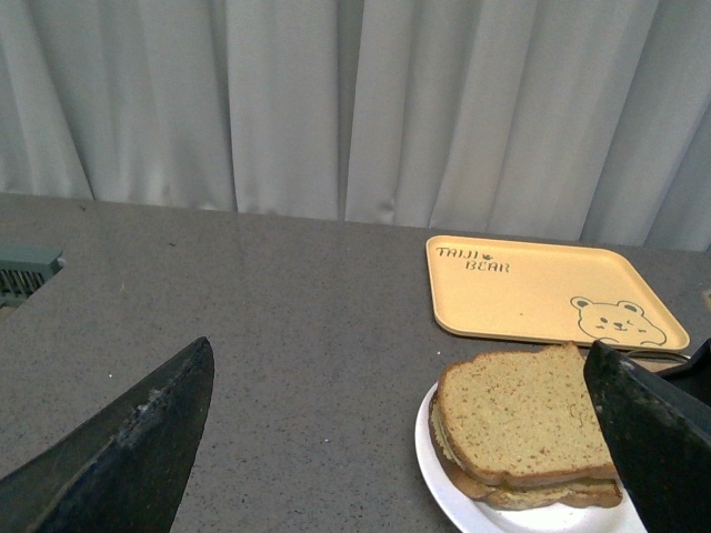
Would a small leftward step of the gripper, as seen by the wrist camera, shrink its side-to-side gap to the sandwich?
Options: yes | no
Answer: no
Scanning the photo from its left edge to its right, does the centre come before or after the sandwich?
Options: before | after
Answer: before
